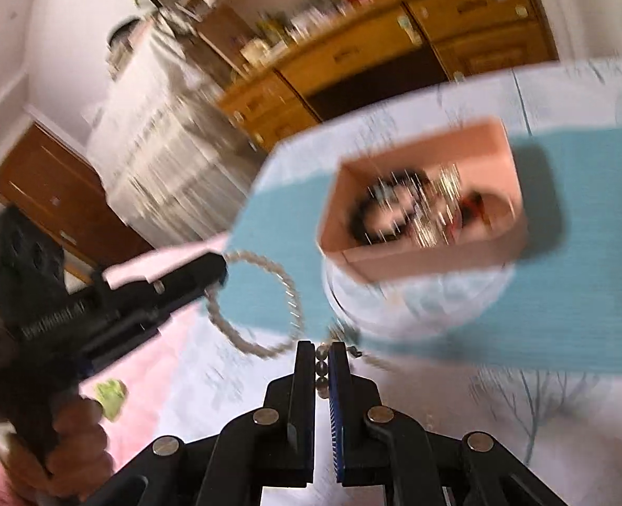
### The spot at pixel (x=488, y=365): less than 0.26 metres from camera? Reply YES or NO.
YES

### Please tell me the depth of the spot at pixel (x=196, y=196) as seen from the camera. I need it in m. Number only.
1.788

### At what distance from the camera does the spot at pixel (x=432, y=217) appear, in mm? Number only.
245

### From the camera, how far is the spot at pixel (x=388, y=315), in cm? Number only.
24.2

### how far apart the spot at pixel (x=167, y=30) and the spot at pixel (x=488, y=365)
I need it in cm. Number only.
173.1

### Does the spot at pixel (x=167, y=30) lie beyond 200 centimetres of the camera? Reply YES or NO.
NO

